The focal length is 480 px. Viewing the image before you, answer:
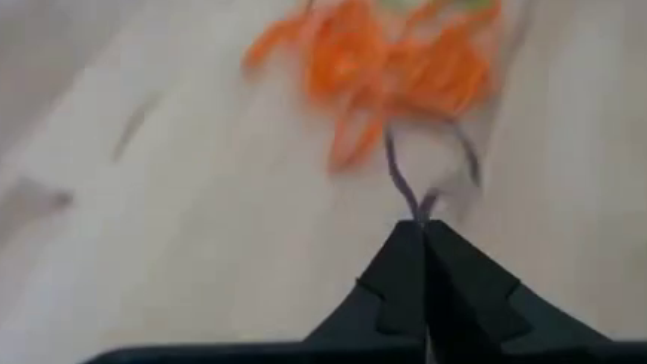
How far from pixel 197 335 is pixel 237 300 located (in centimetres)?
2.0

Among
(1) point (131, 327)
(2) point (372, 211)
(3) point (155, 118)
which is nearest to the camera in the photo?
(1) point (131, 327)

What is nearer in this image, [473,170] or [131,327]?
[131,327]

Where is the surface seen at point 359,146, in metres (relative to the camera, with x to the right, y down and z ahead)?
(0.019, -0.018, 0.245)

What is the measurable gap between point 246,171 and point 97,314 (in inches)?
3.36

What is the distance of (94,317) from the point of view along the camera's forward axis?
211 mm

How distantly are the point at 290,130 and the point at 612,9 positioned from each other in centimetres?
22.8

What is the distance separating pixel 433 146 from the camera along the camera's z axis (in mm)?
247

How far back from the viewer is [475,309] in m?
0.07

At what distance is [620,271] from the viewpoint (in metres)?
0.22

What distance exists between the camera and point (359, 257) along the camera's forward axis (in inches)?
8.70

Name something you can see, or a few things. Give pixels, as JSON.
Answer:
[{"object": "black rubber band", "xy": [426, 177]}]

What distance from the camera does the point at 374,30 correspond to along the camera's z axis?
0.27 metres

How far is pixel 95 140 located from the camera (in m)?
0.25

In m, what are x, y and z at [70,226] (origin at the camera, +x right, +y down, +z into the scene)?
(-0.110, 0.019, 0.228)

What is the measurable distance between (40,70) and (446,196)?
8.57 inches

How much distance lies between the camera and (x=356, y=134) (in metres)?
0.25

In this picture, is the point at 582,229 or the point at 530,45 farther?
the point at 530,45
